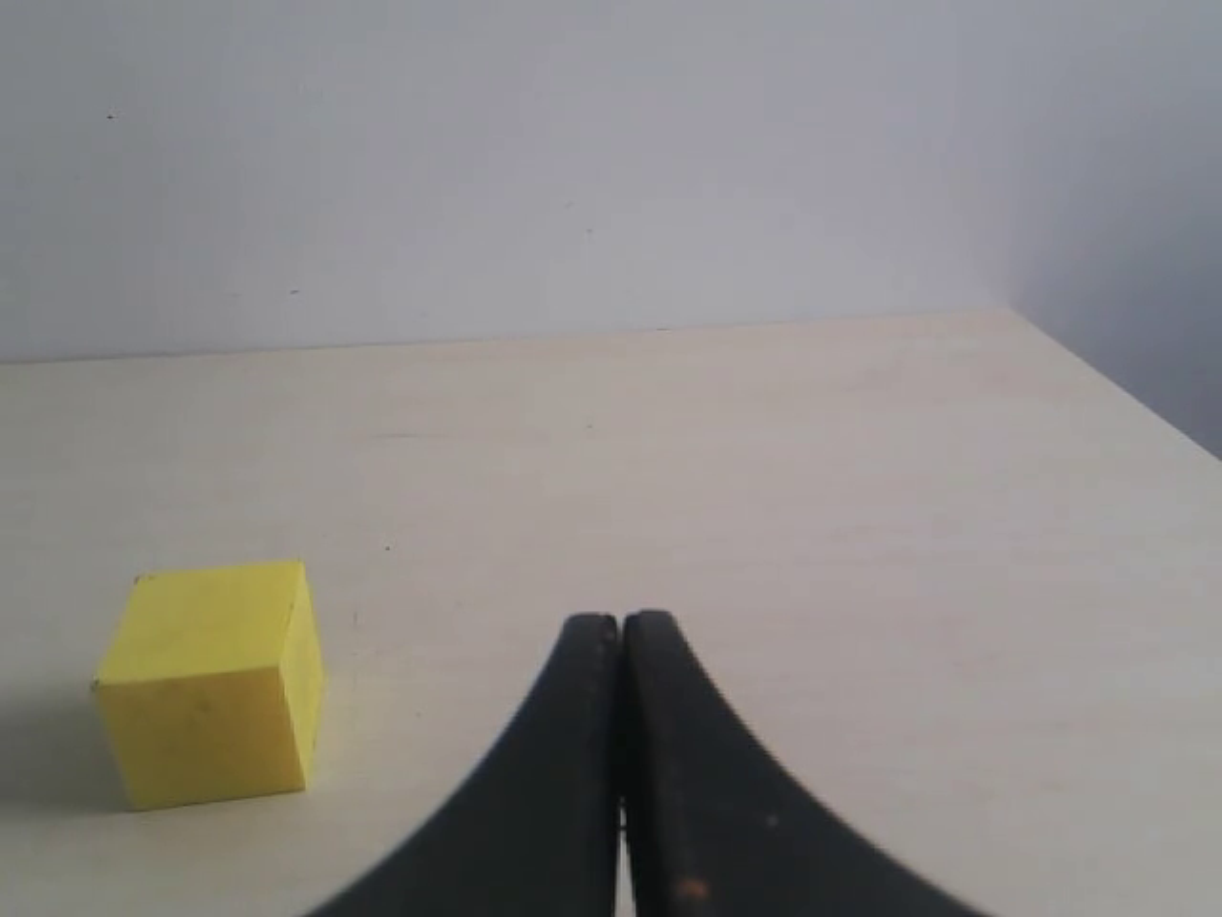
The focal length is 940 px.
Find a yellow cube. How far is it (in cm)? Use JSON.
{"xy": [212, 681], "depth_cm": 29.7}
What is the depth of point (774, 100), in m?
0.619
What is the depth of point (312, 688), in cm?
34.4
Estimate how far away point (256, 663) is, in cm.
29.9
